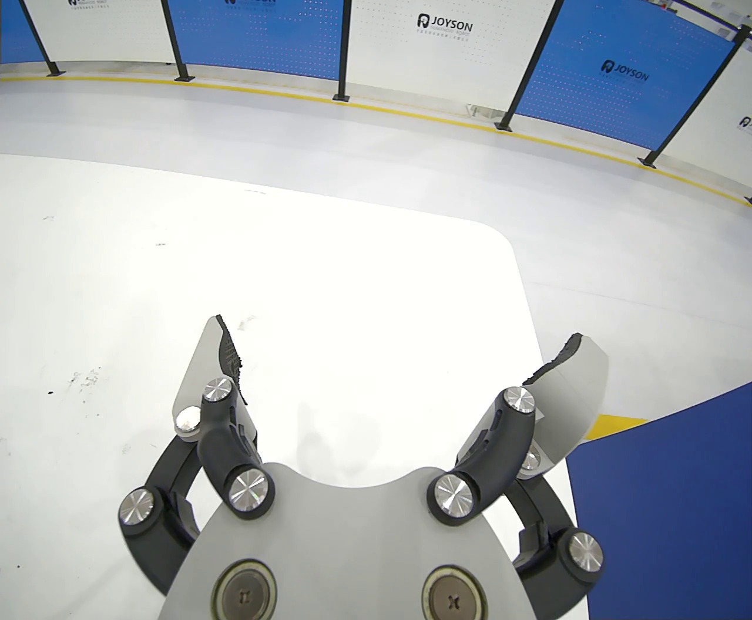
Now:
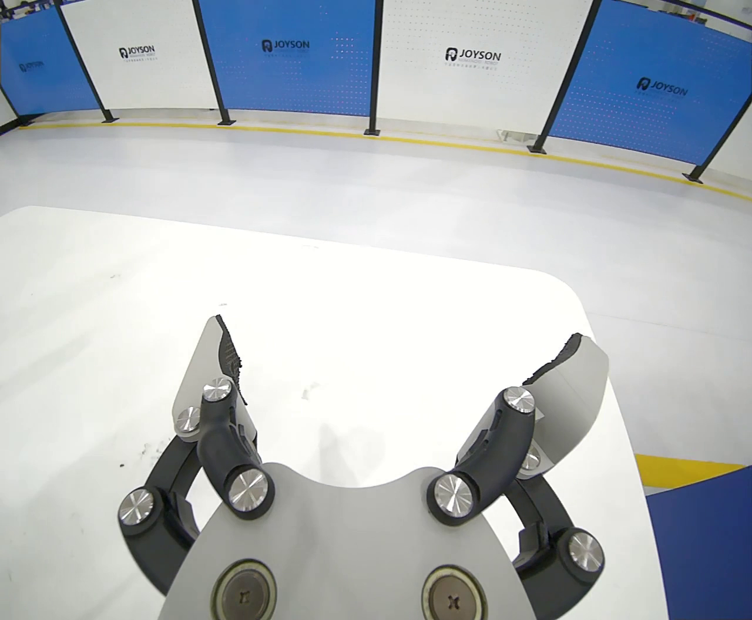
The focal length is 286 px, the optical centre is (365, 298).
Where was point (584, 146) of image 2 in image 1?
[549, 126]
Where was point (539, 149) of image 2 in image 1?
[505, 126]
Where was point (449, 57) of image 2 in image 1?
[421, 24]
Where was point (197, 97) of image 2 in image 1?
[152, 50]
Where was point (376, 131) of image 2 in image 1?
[345, 97]
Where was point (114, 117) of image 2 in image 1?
[60, 70]
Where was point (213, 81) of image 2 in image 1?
[170, 33]
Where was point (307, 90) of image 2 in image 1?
[272, 47]
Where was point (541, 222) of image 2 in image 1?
[503, 197]
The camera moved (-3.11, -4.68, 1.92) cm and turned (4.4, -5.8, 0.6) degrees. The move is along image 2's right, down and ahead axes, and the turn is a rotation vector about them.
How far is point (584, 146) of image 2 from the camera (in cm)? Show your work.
In image 1: (549, 126)
Lens distortion: too large to triangulate
Estimated depth ≈ 215.7 cm
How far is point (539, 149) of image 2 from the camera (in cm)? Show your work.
In image 1: (505, 126)
Lens distortion: too large to triangulate
Estimated depth ≈ 222.3 cm
